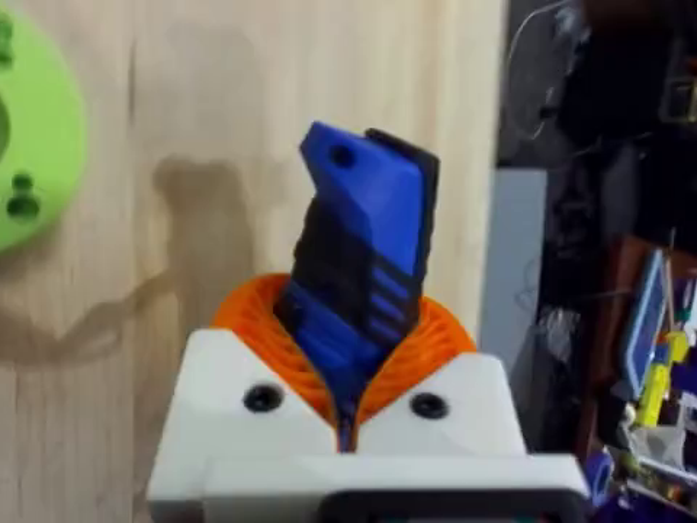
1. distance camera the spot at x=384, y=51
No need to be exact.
33 centimetres
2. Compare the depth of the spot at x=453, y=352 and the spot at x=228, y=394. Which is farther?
the spot at x=453, y=352
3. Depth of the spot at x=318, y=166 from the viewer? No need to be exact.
16 centimetres
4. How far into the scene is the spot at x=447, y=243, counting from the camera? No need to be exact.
42 centimetres
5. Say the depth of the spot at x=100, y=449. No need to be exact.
23 centimetres
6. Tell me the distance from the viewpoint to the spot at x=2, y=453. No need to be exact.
20 centimetres
